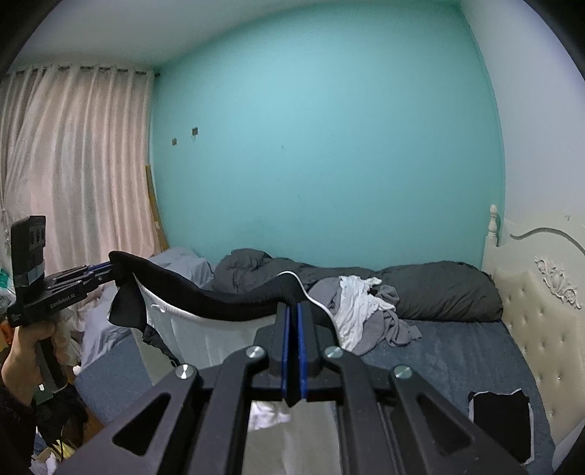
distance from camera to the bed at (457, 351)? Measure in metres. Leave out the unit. 0.725
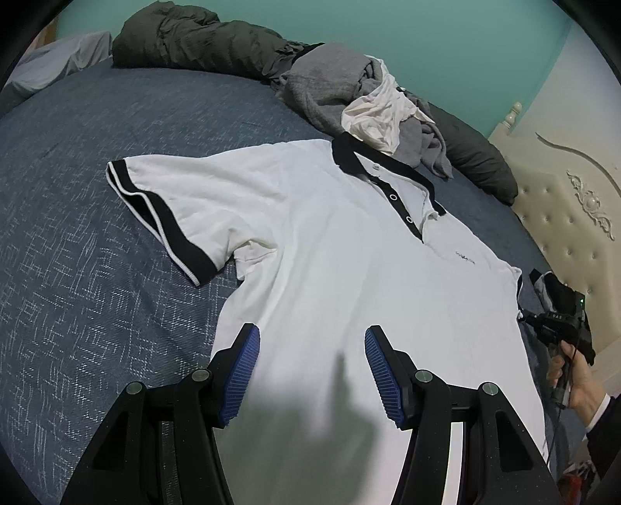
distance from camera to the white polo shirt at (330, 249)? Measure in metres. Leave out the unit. 0.208
